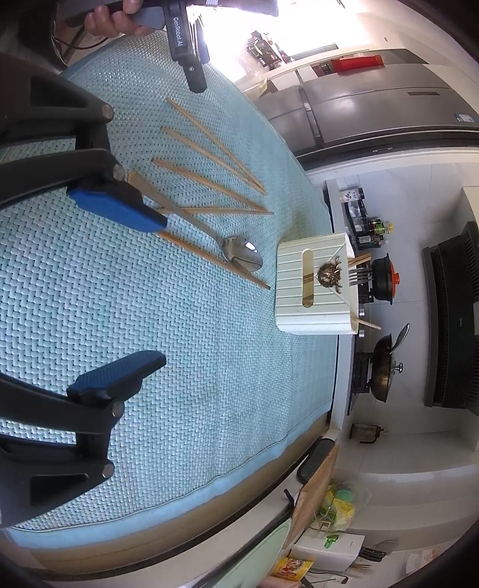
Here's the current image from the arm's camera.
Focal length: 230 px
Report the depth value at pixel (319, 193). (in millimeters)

882 mm

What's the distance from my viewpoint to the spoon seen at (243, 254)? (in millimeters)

277 mm

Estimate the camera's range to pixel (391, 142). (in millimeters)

595 mm

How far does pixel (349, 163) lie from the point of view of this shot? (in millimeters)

732 mm

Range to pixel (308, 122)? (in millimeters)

913 mm

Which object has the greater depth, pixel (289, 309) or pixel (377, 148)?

pixel (377, 148)

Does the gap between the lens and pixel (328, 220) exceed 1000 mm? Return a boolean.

false

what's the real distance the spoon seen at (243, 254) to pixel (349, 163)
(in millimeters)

835 mm

